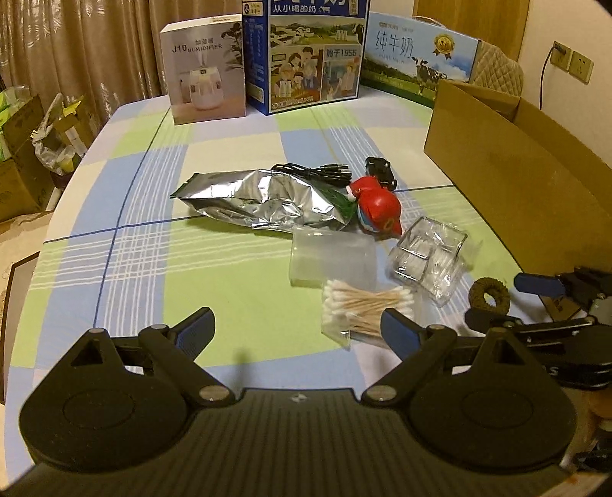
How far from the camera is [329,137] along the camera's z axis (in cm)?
42.2

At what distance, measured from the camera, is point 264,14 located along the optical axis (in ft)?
1.086

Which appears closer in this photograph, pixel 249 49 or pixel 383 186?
pixel 383 186

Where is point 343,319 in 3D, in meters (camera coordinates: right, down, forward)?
(0.032, 0.055, 0.198)

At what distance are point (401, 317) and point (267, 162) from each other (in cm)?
29.9

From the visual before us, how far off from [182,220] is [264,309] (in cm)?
14.3

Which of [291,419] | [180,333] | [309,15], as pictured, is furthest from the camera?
[309,15]

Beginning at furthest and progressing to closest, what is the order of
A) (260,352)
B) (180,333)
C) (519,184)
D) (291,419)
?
(519,184), (260,352), (180,333), (291,419)

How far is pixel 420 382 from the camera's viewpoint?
65 mm

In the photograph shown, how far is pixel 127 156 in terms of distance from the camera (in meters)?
0.383

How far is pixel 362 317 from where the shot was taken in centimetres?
19.9

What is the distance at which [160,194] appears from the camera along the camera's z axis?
0.323 m

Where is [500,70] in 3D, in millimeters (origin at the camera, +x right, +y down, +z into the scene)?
(648, -553, 619)

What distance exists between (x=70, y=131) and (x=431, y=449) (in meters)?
1.124

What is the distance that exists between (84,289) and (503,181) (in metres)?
0.468

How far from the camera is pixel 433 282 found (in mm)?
242

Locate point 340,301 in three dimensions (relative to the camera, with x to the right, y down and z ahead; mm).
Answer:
(30, 43, 207)

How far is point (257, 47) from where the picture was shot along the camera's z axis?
39.0 centimetres

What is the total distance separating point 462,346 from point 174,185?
347 millimetres

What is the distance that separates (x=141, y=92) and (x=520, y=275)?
63.57 inches

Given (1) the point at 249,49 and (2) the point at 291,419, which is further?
(1) the point at 249,49

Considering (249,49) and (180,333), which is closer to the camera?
(180,333)

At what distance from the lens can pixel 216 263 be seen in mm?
258
